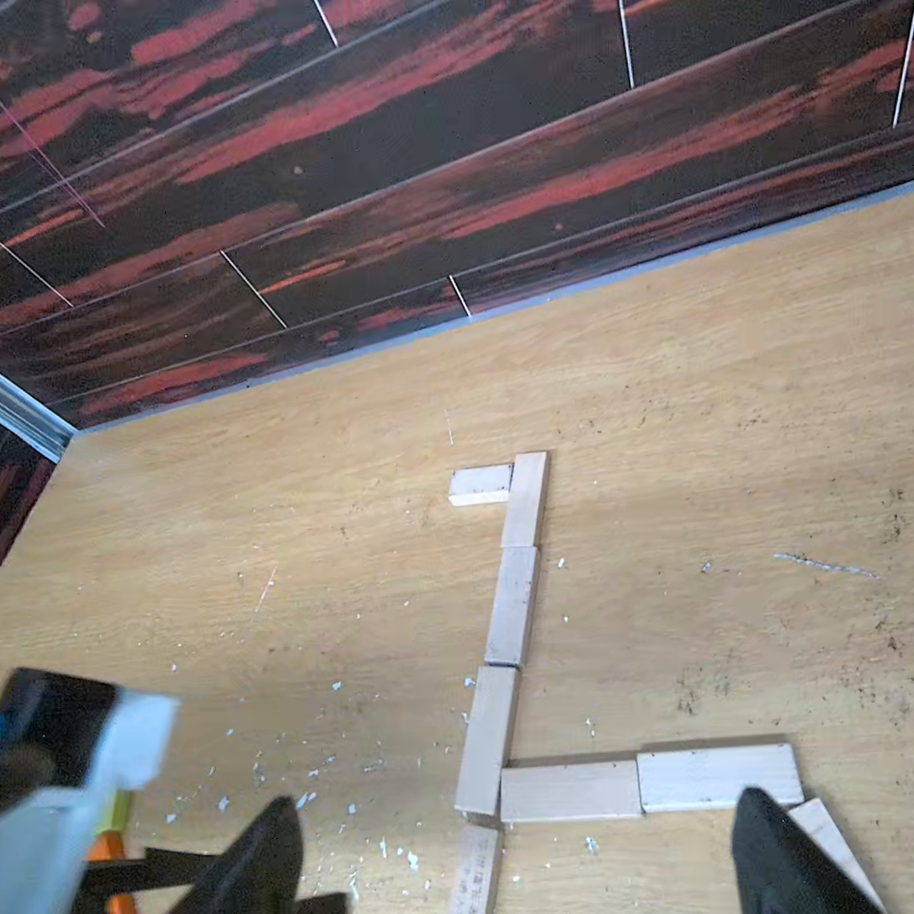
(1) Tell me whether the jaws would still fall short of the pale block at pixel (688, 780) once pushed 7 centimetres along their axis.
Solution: yep
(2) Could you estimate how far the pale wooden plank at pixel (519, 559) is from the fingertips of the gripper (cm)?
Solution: It measures 35.8 centimetres.
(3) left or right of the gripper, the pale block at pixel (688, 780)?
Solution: Right, I think.
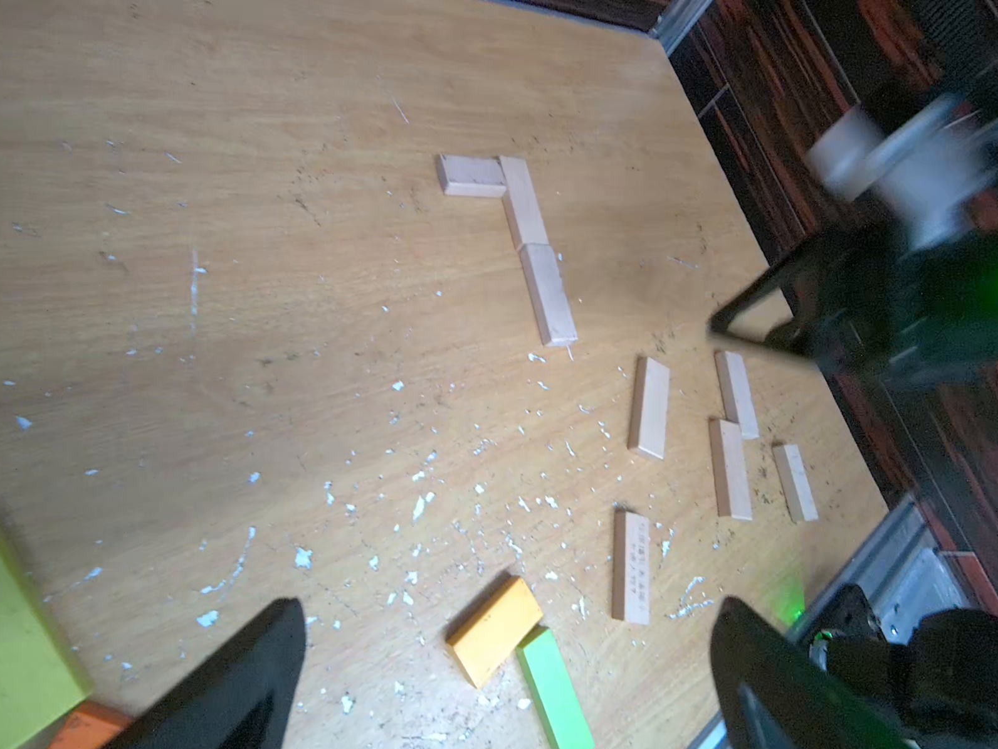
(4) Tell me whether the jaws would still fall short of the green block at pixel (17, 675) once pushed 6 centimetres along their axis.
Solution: nope
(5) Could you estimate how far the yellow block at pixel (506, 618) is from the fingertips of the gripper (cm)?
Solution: It measures 20.2 centimetres.
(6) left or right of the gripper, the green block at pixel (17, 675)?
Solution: Left, I think.
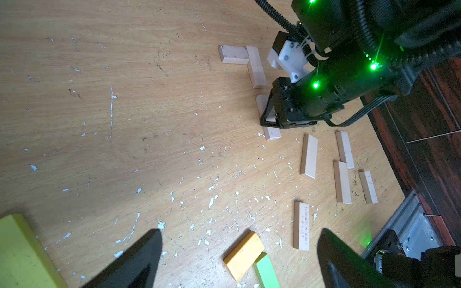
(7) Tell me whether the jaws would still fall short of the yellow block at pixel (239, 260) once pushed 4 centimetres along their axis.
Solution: yep
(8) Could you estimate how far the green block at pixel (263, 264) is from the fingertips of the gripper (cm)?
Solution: It measures 19.9 centimetres.
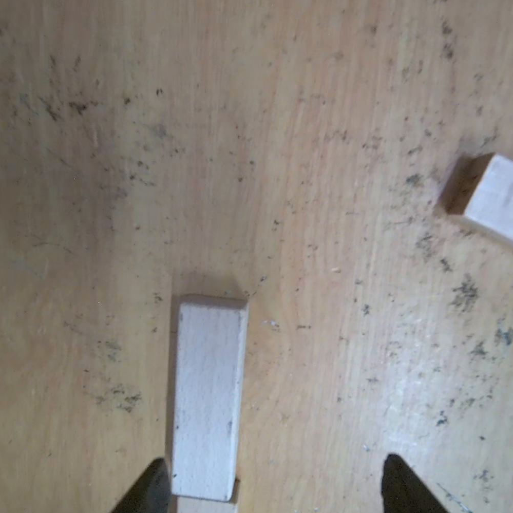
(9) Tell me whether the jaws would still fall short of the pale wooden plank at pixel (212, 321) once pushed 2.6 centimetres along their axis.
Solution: yep
